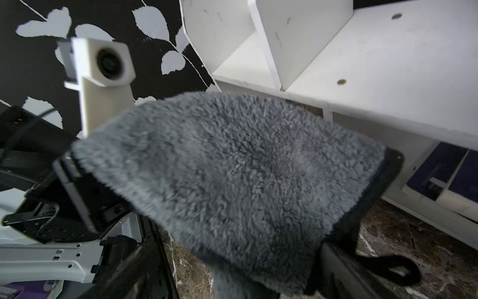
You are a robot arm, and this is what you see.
Input: How far is the soft grey microfibre cloth at pixel column 186, row 170 from my fingertips? [m]
Output: The Euclidean distance from the gripper fingertips to the soft grey microfibre cloth at pixel column 186, row 170 is 0.052 metres.
